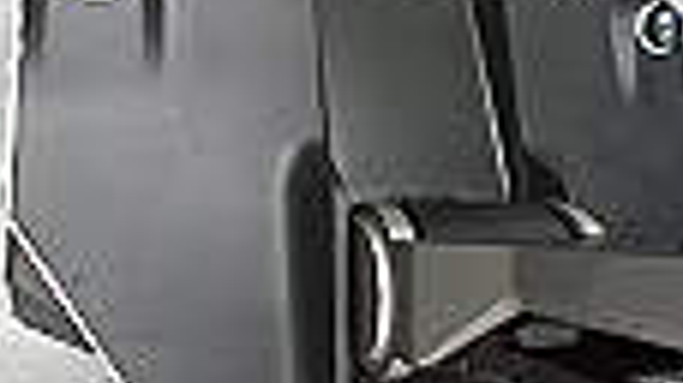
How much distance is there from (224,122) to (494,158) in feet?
0.86

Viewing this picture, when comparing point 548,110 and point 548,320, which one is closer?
point 548,320

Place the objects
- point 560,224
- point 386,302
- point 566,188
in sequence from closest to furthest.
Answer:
point 386,302 < point 560,224 < point 566,188

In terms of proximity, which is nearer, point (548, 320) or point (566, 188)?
point (548, 320)

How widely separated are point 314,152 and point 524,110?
0.710 ft

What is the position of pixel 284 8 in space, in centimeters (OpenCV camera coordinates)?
(-4.7, -15.1, 45.0)

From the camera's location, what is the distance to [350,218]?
0.38 meters

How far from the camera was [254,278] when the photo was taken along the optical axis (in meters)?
0.40

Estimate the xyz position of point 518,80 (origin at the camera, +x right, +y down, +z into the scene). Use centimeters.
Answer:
(16.7, -10.5, 52.1)

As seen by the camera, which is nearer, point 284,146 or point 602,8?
point 284,146

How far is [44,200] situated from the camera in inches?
14.68

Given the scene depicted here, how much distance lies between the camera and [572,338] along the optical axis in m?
0.32

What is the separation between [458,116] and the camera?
1.733ft

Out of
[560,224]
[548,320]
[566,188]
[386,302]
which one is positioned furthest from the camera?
[566,188]

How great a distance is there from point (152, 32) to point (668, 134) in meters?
0.51

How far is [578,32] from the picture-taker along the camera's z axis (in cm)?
55.4

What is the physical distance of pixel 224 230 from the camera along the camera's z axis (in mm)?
399

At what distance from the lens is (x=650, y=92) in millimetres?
572

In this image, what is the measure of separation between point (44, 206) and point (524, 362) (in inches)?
12.73

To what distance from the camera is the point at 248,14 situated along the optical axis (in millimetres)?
440

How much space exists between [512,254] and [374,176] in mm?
213

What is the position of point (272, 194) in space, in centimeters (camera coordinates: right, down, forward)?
(-5.2, 0.2, 41.3)

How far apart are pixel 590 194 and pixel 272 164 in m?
0.31
